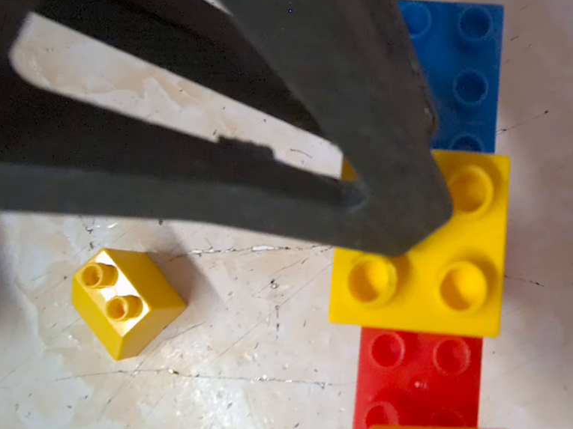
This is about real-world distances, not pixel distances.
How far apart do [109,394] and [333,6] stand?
23.1 cm

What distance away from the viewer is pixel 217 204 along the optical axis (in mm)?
80

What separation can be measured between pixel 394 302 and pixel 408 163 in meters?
0.027

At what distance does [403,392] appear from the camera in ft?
0.371

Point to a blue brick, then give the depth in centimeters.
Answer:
[458, 71], 12.7 centimeters

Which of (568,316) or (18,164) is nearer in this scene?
(18,164)

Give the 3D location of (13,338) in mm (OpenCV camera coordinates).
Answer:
(-116, 53, 267)

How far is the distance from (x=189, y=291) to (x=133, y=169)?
0.580ft

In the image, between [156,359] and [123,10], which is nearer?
[123,10]

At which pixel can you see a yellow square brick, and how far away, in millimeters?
(423, 250), 87 millimeters

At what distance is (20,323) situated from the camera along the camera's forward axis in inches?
10.50

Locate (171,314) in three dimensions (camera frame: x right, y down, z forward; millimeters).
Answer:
(-45, 41, 238)

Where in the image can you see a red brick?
(419,382)

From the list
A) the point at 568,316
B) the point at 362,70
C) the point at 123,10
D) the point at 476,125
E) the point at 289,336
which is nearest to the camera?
the point at 362,70

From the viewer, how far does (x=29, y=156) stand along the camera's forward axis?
0.237 ft

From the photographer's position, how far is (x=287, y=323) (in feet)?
0.759

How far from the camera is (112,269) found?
0.737ft

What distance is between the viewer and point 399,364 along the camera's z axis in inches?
4.45

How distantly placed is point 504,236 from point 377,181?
2.8cm

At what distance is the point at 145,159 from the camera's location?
7.6 cm
